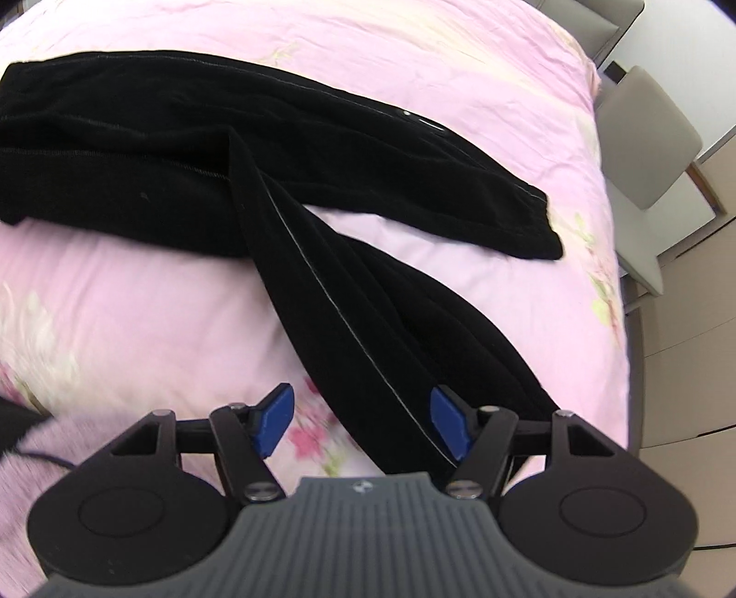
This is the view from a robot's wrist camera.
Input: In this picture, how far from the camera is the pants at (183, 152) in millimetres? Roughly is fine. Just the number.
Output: 248
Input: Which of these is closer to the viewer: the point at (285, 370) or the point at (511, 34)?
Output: point at (285, 370)
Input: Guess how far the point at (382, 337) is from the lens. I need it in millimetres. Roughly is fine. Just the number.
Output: 207
